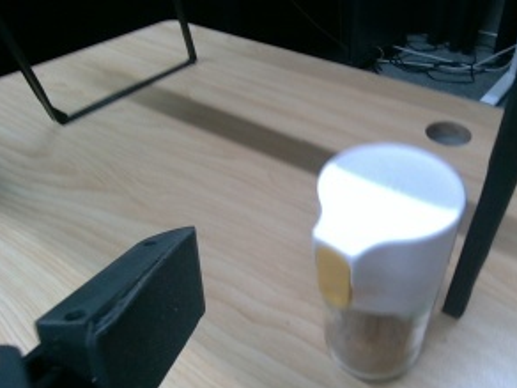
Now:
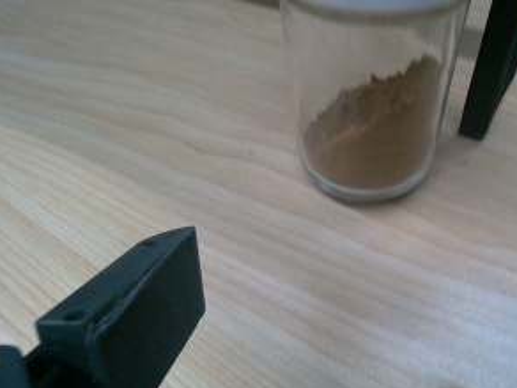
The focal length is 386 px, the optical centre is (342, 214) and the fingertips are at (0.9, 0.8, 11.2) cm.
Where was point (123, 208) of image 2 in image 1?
[195, 371]
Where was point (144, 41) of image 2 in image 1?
[203, 202]
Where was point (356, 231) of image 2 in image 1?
out of view
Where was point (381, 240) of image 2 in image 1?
out of view
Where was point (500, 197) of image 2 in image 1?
[469, 374]
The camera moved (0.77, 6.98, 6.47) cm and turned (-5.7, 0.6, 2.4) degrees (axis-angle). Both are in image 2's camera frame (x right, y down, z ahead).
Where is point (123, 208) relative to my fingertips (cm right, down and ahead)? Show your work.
Same point in image 1: (195, 371)
Lens distortion: small
With the camera's turn undone = (195, 371) rotated by (5.7, -0.6, -2.4) degrees = (201, 334)
Shift in y = 334 - 208 = 126 px
Pixels from centre = 334 - 214 = 120 px
Depth = (focal length * move down - pixels from centre * move ahead) / shift = (386 * 6.98 - 120 * 6.47) / 126 = (2694.28 - 776.4) / 126 = 1917.88 / 126 = 15.2 cm
Right of the camera = (x - centre x) * depth / focal length = (123 - 342) * 15.2 / 386 = -8.6 cm
Down from the camera = (y - centre y) * depth / focal length = (208 - 214) * 15.2 / 386 = -0.2 cm
Offset = (right, down, depth) - fingertips = (-8.6, -0.2, 15.2) - (0.9, 0.8, 11.2) = (-9.5, -1.0, 4.0) cm
Would closing now pinch that exact spot? no
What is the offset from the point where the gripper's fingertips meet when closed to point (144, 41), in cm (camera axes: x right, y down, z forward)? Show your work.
Same point in image 1: (203, 202)
Lens distortion: small
With the camera's turn undone = (203, 202) rotated by (5.7, -0.6, -2.4) degrees = (196, 169)
Shift in y = 169 - 41 = 128 px
Pixels from centre = 169 - 214 = -45 px
Depth = (focal length * move down - pixels from centre * move ahead) / shift = (386 * 6.98 - (-45) * 6.47) / 128 = (2694.28 - (-291.15)) / 128 = 2985.43 / 128 = 23.3 cm
Right of the camera: about -12.1 cm
Down from the camera: about -10.5 cm
Offset = (right, down, depth) - fingertips = (-12.1, -10.5, 23.3) - (0.9, 0.8, 11.2) = (-13.0, -11.3, 12.1) cm
Would closing now pinch that exact spot? no
